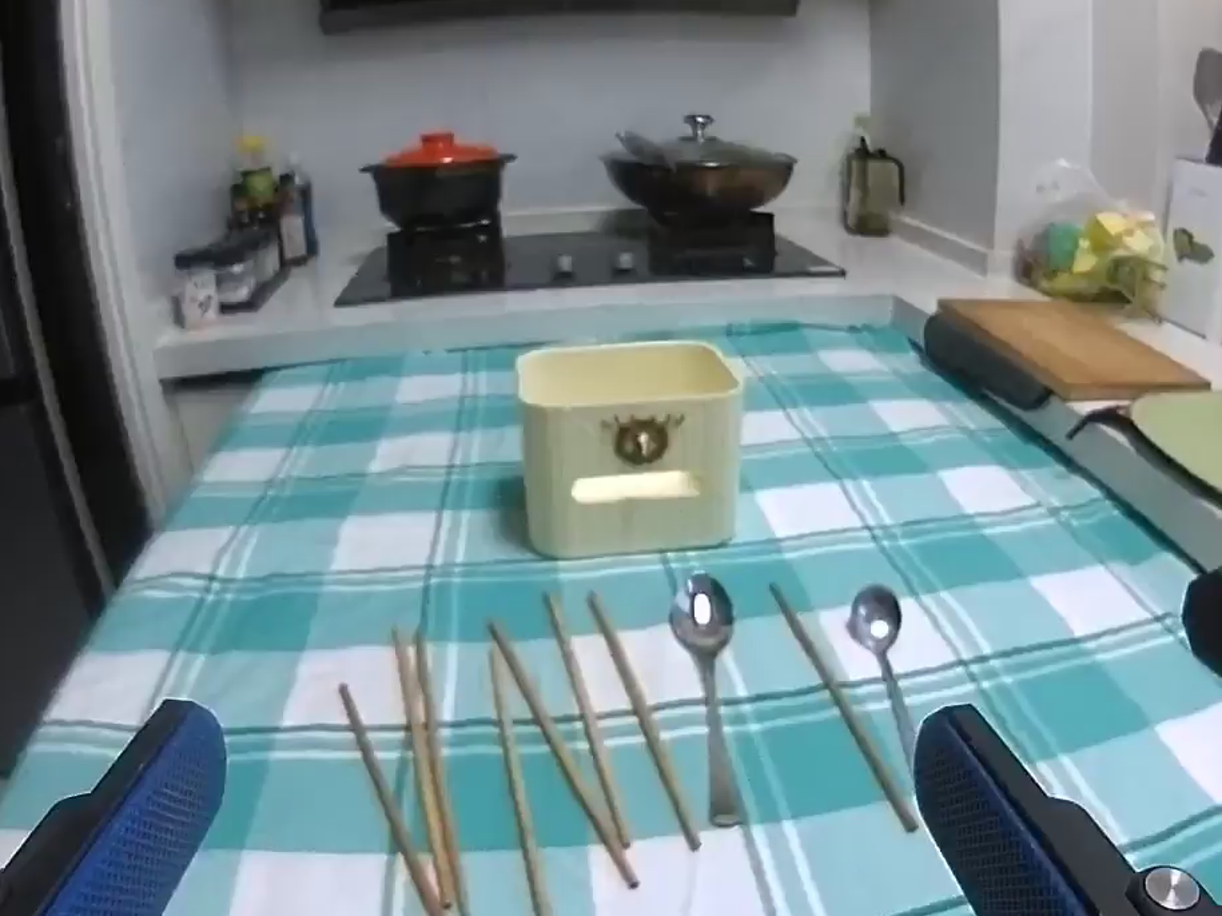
**Question:** Planning a pinch grasp: is the cream utensil box seen at (627, 431) narrower than the 12 cm finger gap? Yes or no?
**Answer:** No.

**Question:** In the actual world, the large spoon seen at (701, 613) is how far from the cream utensil box seen at (627, 431)? Report lengths in centimetres. Roughly is fine.
**Answer:** Straight line: 14 cm.

**Question:** How far is the large spoon seen at (701, 613) from me, looking through this camera? Report lengths in centimetres. Roughly is fine.
**Answer:** Approximately 52 cm.

